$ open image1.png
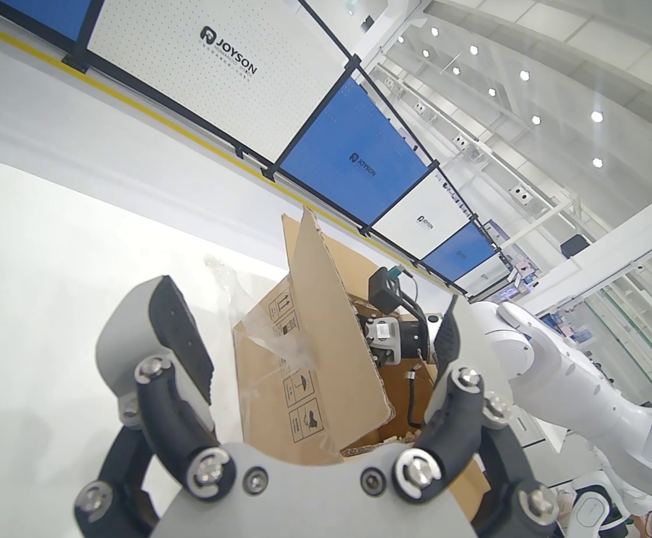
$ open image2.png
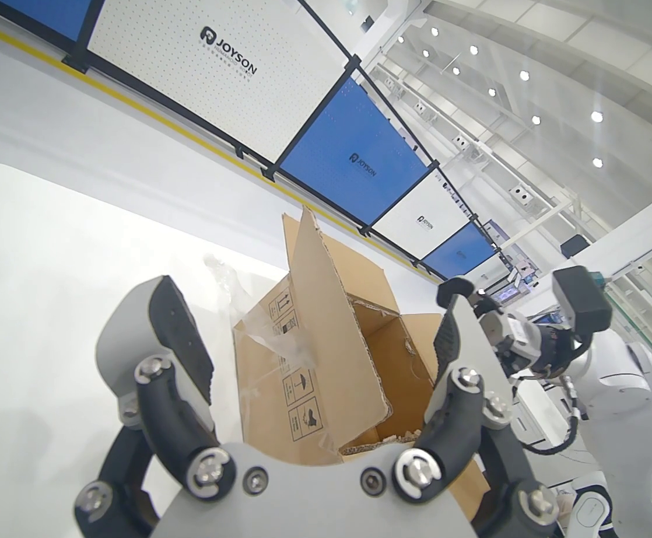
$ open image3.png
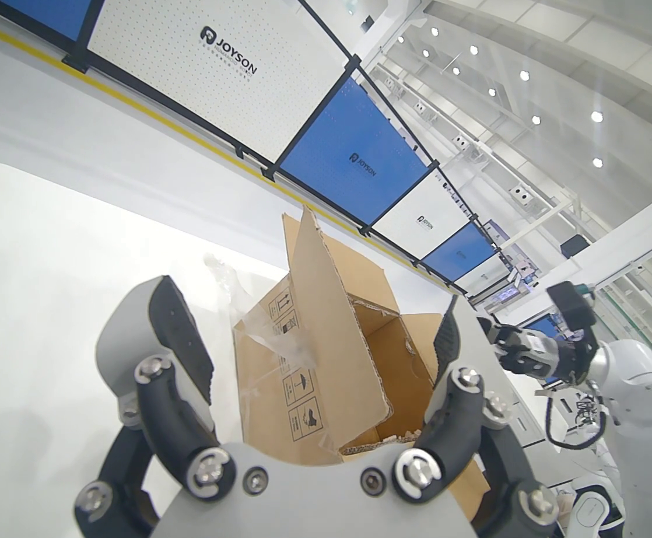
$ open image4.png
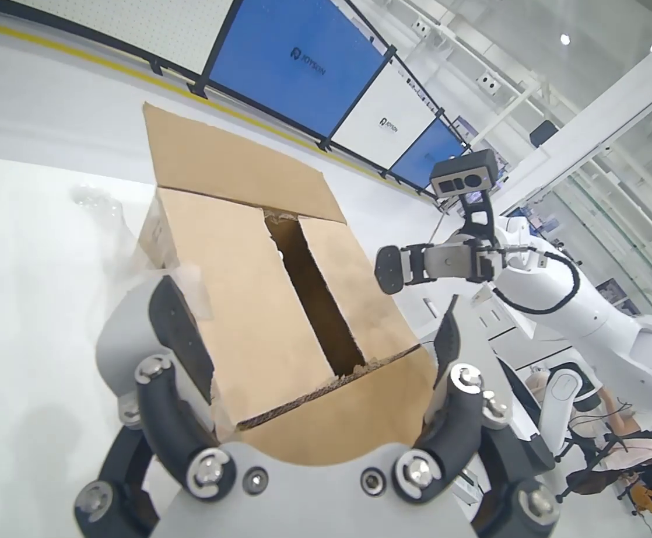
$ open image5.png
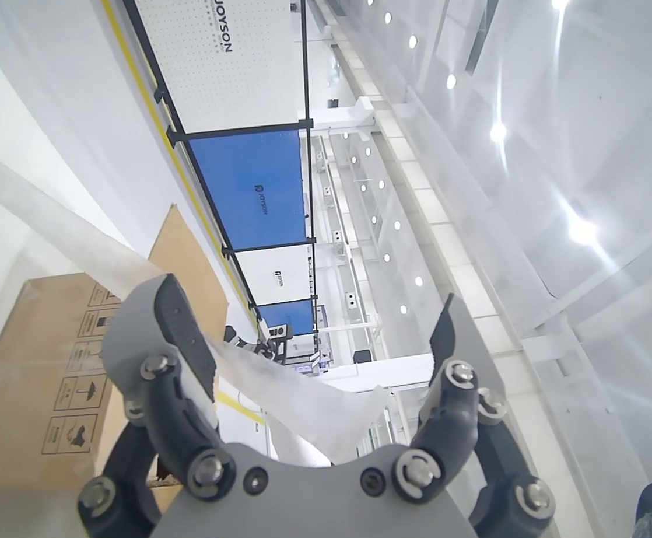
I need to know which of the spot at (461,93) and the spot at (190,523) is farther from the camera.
Probably the spot at (461,93).

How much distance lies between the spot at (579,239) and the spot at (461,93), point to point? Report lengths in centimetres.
roughly 335.5 cm

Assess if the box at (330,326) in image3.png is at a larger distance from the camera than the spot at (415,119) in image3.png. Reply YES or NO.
NO

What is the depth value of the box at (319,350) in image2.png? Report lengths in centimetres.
Around 28.7 cm.

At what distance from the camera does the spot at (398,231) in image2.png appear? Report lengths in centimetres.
It's about 371.0 cm away.

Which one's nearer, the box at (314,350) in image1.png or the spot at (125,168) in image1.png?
The box at (314,350) in image1.png is closer.

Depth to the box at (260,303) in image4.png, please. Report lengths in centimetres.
Close to 25.4 cm.

